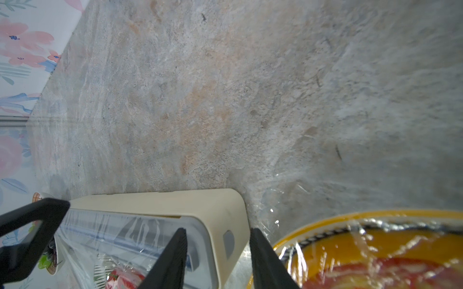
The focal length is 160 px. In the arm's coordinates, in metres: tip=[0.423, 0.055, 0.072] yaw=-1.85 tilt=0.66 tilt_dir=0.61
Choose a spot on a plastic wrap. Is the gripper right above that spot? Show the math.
Plastic wrap: pixel (380, 250)
Spot straight below the gripper: (257, 200)
Gap right in the picture: about 0.077 m
Gap up in the picture: about -0.002 m
Picture right, in the arm's axes = (cos(yaw), sin(yaw)) = (cos(-1.85), sin(-1.85)) = (-0.276, -0.961)
Picture up, in the arm's axes = (-sin(yaw), cos(yaw)) = (0.961, -0.276)
Move = gap right * picture right + gap up * picture up = 0.077 * (-0.276, -0.961) + (-0.002) * (0.961, -0.276) = (-0.023, -0.073) m
Goal = tip + move = (0.423, 0.055) + (-0.023, -0.073) = (0.400, -0.018) m
Distance to move = sqrt((-0.023)^2 + (-0.073)^2) = 0.077 m
Lined up (within 0.02 m)? 0.077 >= 0.02, so no
